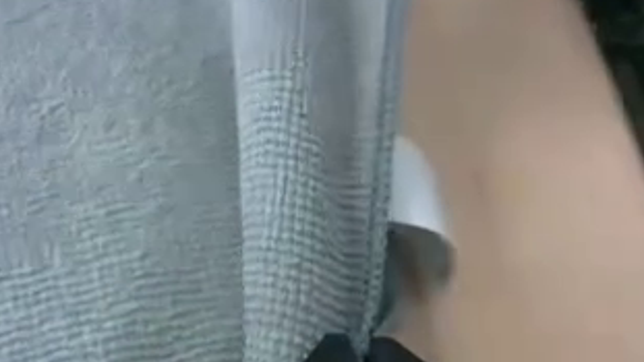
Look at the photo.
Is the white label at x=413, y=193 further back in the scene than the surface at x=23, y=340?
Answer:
Yep.
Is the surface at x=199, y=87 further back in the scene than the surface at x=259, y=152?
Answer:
Yep.
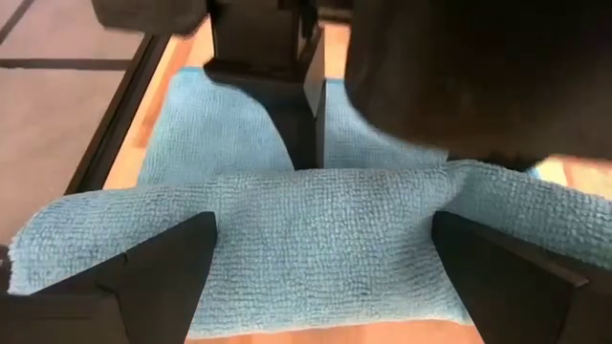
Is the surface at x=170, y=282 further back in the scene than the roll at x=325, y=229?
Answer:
Nope.
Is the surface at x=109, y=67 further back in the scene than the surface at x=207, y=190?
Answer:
Yep.
